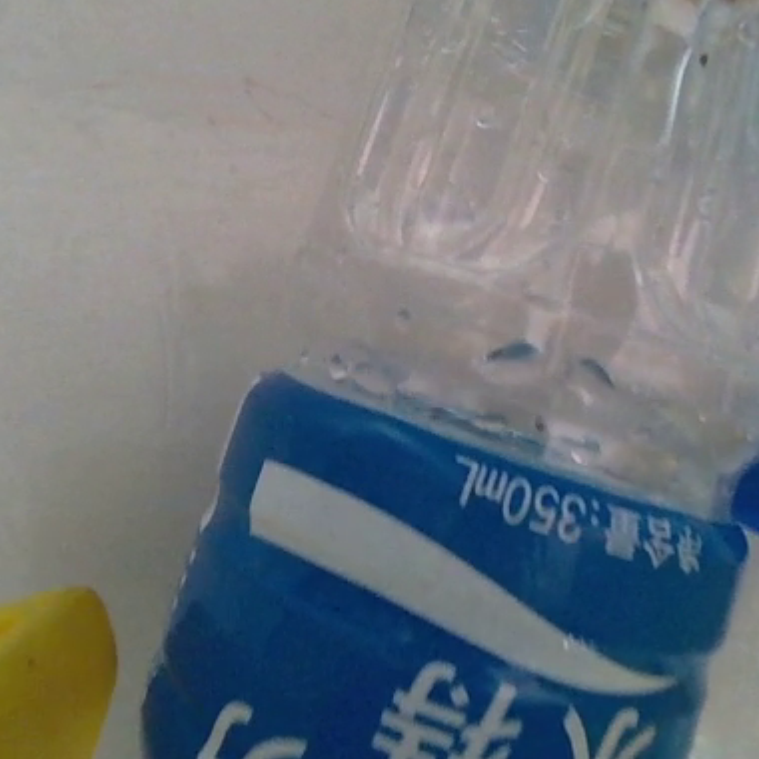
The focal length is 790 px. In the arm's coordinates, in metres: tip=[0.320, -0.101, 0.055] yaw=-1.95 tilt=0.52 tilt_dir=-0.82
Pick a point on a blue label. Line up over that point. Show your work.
Blue label: at (432, 624)
Where the gripper would land: (457, 626)
Offset right in the image: about -0.008 m
Offset up in the image: about 0.009 m
Image right, in the arm's axes = (cos(yaw), sin(yaw)) = (cos(-1.95), sin(-1.95)) = (-0.370, -0.929)
Image up, in the arm's axes = (-sin(yaw), cos(yaw)) = (0.929, -0.370)
Move = offset right * image right + offset up * image up = -0.008 * (-0.370, -0.929) + 0.009 * (0.929, -0.370) = (0.011, 0.004) m
Target = tip + move = (0.320, -0.101) + (0.011, 0.004) = (0.331, -0.097) m
Distance to move = sqrt(0.011^2 + 0.004^2) = 0.012 m
Lined up already (within 0.02 m)? 0.012 < 0.02, so yes
